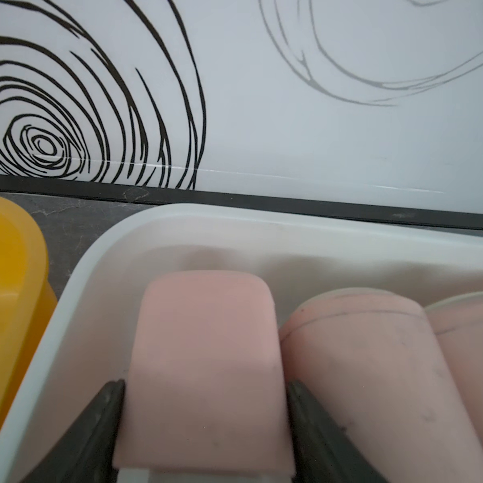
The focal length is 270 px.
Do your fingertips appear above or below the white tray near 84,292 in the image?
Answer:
below
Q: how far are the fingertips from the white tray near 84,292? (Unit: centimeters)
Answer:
about 6.1 centimeters
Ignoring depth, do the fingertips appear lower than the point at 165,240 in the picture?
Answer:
yes
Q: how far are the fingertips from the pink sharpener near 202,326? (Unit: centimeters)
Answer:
about 2.6 centimeters
